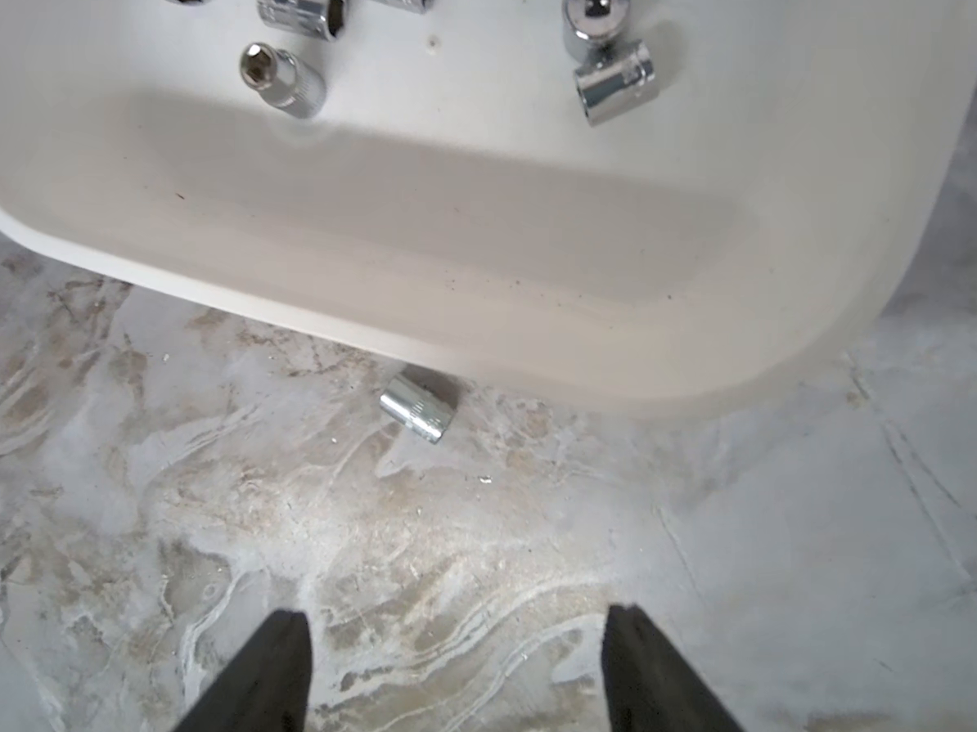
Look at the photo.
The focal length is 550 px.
how far to the socket at (421, 401) from the fingertips
Use inches. Round it. Leave out the unit.
4
